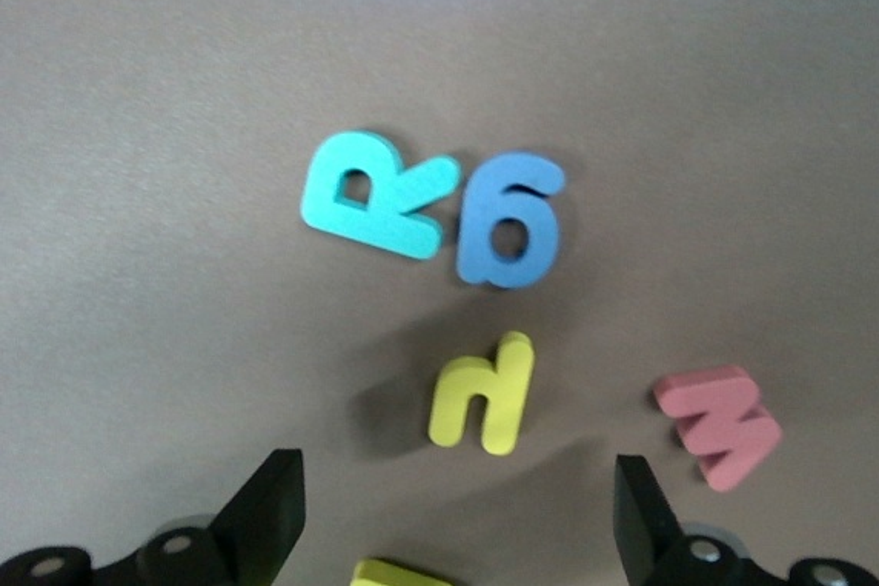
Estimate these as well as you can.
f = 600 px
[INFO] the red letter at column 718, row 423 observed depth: 15.8 centimetres.
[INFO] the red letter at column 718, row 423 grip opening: 2.4 centimetres.
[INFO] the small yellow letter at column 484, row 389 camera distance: 15.5 centimetres.
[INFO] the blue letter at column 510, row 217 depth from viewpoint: 14.3 centimetres.
